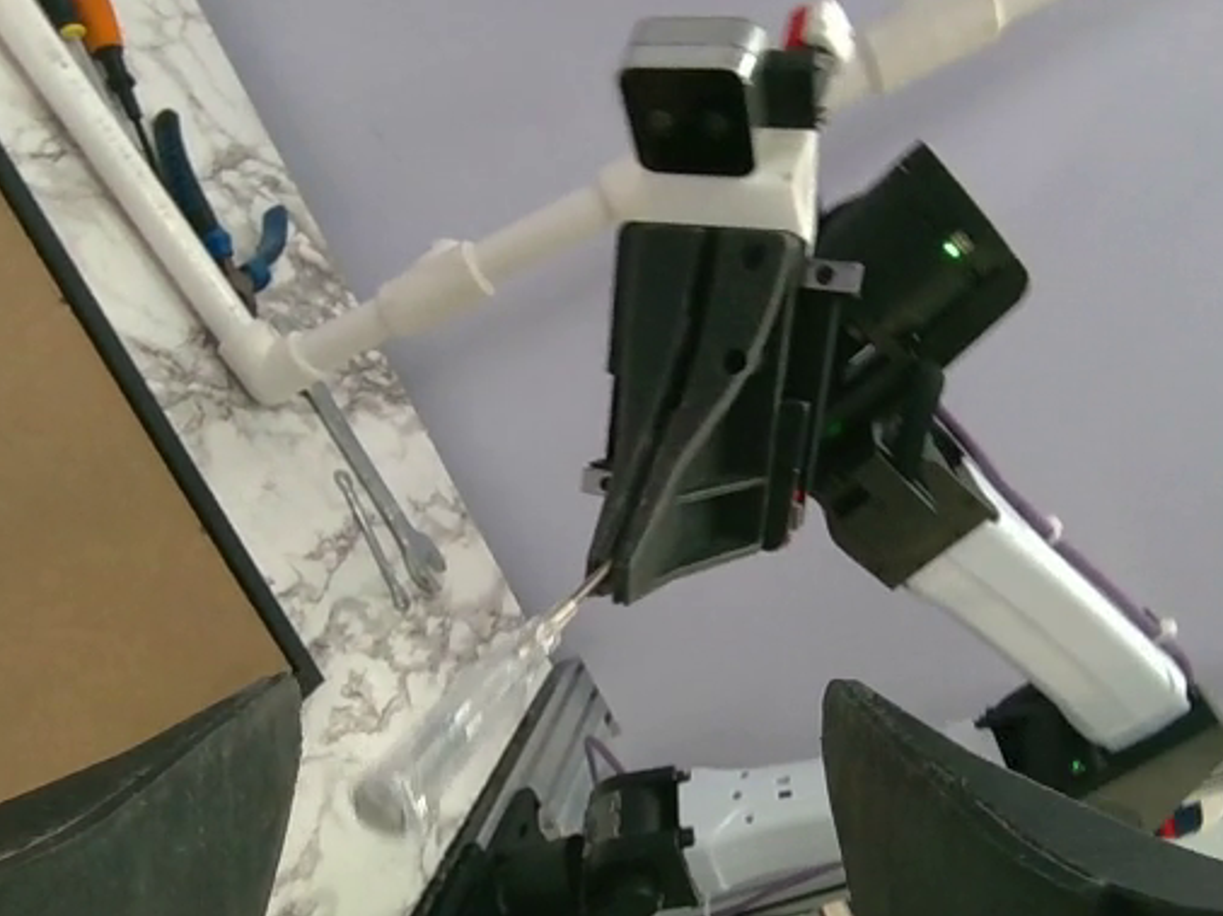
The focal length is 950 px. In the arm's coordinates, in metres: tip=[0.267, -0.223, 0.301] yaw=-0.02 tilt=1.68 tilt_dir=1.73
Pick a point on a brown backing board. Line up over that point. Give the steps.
Brown backing board: at (32, 605)
Spot straight below the gripper: left of the image
Error right in the image: about 0.005 m
Error up in the image: about 0.197 m
Image right, in the arm's axes = (cos(yaw), sin(yaw)) = (cos(-0.02), sin(-0.02)) = (1.000, -0.020)
Image up, in the arm's axes = (-sin(yaw), cos(yaw)) = (0.020, 1.000)
Move = error right * image right + error up * image up = 0.005 * (1.000, -0.020) + 0.197 * (0.020, 1.000) = (0.009, 0.197) m
Goal = tip + move = (0.267, -0.223) + (0.009, 0.197) = (0.276, -0.026) m
Length of the move = sqrt(0.009^2 + 0.197^2) = 0.197 m
Lined up to begin with (within 0.02 m)? 0.197 >= 0.02, so no
